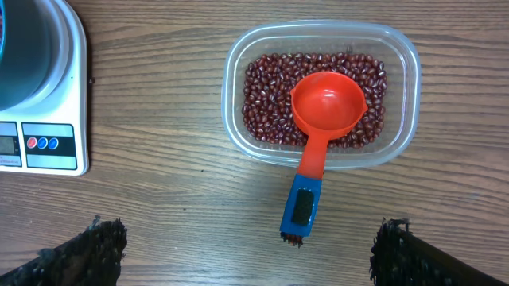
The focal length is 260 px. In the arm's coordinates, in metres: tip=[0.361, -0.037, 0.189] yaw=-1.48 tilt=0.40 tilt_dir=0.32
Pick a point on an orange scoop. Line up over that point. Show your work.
Orange scoop: at (329, 107)
Spot straight below the gripper: (270, 166)
Error right in the image: about 0.058 m
Error up in the image: about 0.062 m
Image right, in the arm's axes = (cos(yaw), sin(yaw)) = (cos(-1.48), sin(-1.48)) = (0.091, -0.996)
Image up, in the arm's axes = (-sin(yaw), cos(yaw)) = (0.996, 0.091)
Move = error right * image right + error up * image up = 0.058 * (0.091, -0.996) + 0.062 * (0.996, 0.091) = (0.067, -0.052) m
Goal = tip + move = (0.361, -0.037) + (0.067, -0.052) = (0.428, -0.089) m
Length of the move = sqrt(0.067^2 + (-0.052)^2) = 0.085 m
Lined up to begin with (within 0.02 m)? 0.085 >= 0.02, so no
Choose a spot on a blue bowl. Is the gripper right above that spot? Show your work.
Blue bowl: at (25, 52)
Spot straight below the gripper: (270, 166)
Error right in the image: about -0.219 m
Error up in the image: about 0.109 m
Image right, in the arm's axes = (cos(yaw), sin(yaw)) = (cos(-1.48), sin(-1.48)) = (0.091, -0.996)
Image up, in the arm's axes = (-sin(yaw), cos(yaw)) = (0.996, 0.091)
Move = error right * image right + error up * image up = -0.219 * (0.091, -0.996) + 0.109 * (0.996, 0.091) = (0.089, 0.228) m
Goal = tip + move = (0.361, -0.037) + (0.089, 0.228) = (0.450, 0.191) m
Length of the move = sqrt(0.089^2 + 0.228^2) = 0.245 m
Lined up (within 0.02 m)? 0.245 >= 0.02, so no
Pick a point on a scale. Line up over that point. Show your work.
Scale: at (43, 124)
Spot straight below the gripper: (270, 166)
Error right in the image: about -0.265 m
Error up in the image: about 0.046 m
Image right, in the arm's axes = (cos(yaw), sin(yaw)) = (cos(-1.48), sin(-1.48)) = (0.091, -0.996)
Image up, in the arm's axes = (-sin(yaw), cos(yaw)) = (0.996, 0.091)
Move = error right * image right + error up * image up = -0.265 * (0.091, -0.996) + 0.046 * (0.996, 0.091) = (0.022, 0.268) m
Goal = tip + move = (0.361, -0.037) + (0.022, 0.268) = (0.383, 0.231) m
Length of the move = sqrt(0.022^2 + 0.268^2) = 0.269 m
Lined up to begin with (within 0.02 m)? 0.269 >= 0.02, so no
